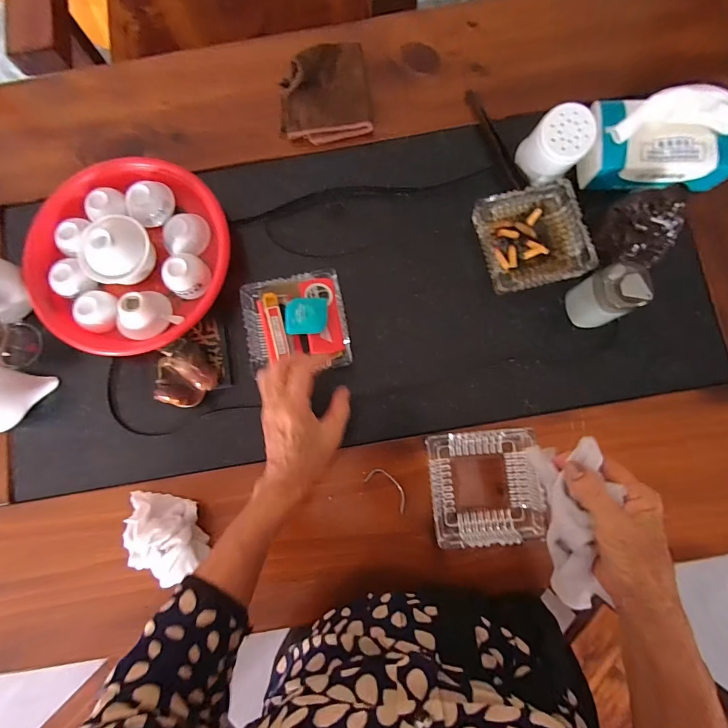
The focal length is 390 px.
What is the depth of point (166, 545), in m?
0.419
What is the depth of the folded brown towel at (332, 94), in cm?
51.6
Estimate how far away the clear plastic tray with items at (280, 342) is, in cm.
47.1
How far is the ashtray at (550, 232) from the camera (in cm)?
48.7
